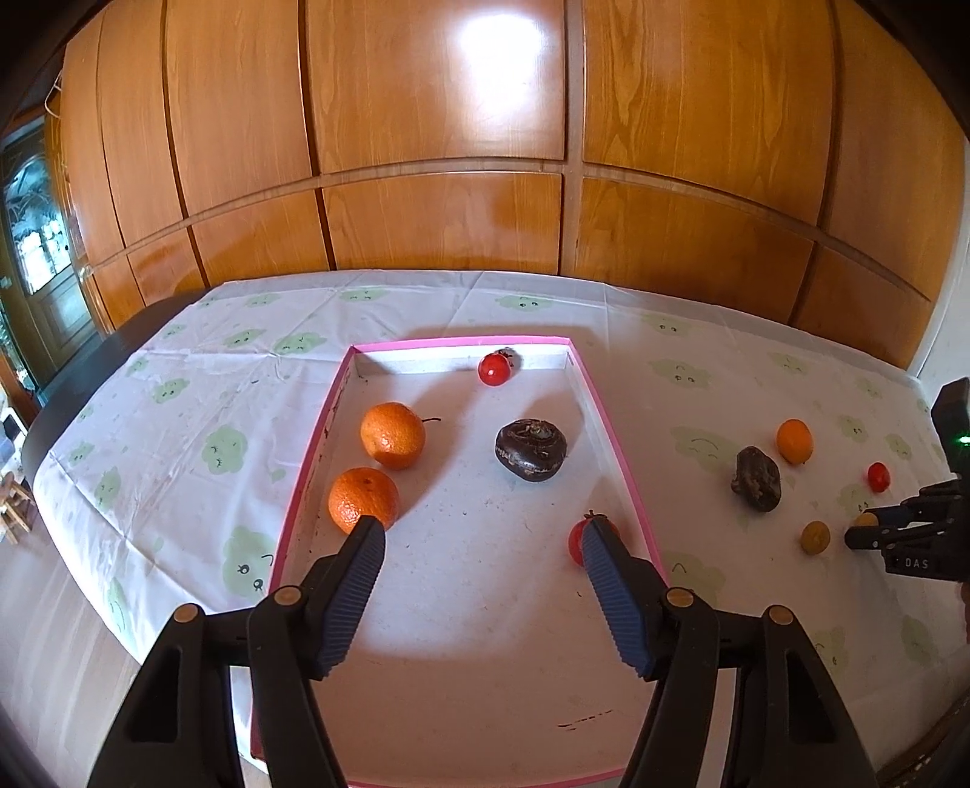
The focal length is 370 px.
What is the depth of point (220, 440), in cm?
26.5
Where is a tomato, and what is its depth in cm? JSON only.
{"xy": [493, 368], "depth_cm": 28.4}
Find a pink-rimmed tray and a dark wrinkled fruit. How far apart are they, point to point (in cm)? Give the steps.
Pink-rimmed tray: at (483, 668), depth ≈ 14.8 cm
Dark wrinkled fruit: at (530, 447), depth ≈ 21.8 cm
Gap across the image ≈ 10.5 cm
Depth gap = 21.8 − 14.8 = 7.0 cm
Distance = √(gap across the image² + depth gap²) = √(10.5² + 7.0²) = 12.6 cm
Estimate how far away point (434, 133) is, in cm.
38.2
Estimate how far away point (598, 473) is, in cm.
23.3
